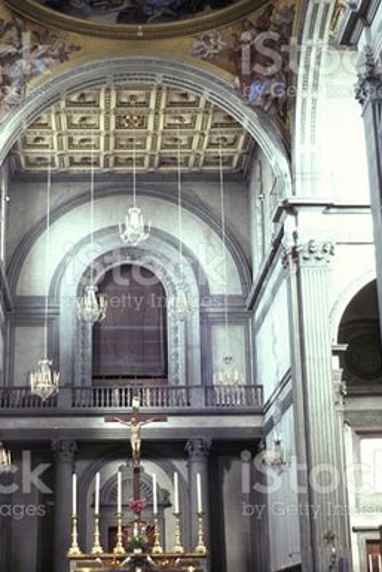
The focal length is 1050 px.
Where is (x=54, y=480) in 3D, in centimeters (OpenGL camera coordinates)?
(-327, -465, -2508)

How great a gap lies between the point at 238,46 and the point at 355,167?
3.41 meters

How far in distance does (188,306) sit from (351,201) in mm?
5632

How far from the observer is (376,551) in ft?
80.9

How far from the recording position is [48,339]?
26669mm

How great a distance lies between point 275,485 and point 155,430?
328cm

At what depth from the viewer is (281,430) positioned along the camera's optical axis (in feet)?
75.0

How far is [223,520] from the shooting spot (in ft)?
83.5

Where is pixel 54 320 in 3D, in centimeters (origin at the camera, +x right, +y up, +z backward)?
(-350, -88, -2682)

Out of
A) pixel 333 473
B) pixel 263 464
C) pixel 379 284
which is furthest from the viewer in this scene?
pixel 263 464

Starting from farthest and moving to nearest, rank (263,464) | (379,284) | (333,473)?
(263,464), (333,473), (379,284)

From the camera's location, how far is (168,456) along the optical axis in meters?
25.9

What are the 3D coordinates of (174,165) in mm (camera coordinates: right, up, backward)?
(-428, 3141, -27422)

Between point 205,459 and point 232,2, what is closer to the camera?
point 232,2

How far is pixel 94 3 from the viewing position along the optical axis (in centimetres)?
2080

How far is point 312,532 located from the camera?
18.6 meters

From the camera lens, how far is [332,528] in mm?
18696

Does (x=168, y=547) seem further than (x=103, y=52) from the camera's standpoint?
Yes

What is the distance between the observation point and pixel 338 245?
21.0 metres

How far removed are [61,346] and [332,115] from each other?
379 inches

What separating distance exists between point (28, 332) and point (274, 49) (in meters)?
10.2

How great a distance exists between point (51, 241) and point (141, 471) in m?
6.44

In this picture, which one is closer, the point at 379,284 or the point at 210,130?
the point at 379,284
